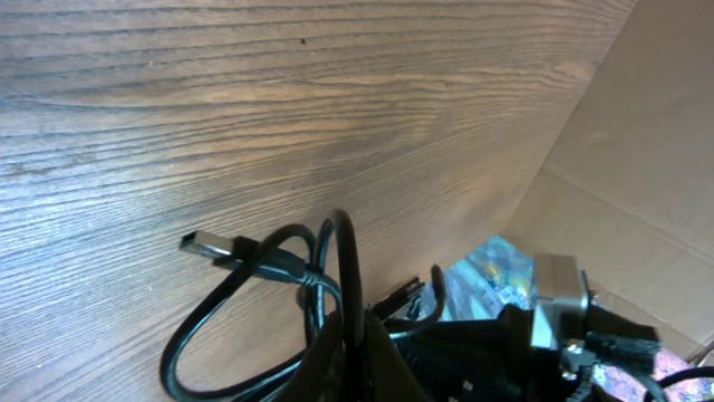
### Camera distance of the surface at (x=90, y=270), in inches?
Roughly 7.9 in.

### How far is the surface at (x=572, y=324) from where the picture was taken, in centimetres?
18.9 cm or so.

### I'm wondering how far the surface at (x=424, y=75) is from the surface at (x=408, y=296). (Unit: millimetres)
It comes to 394 mm.

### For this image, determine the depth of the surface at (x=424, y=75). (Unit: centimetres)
That's 31.6 cm.

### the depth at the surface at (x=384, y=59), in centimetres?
It's about 27.0 cm away.

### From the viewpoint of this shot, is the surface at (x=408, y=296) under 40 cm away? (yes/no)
no

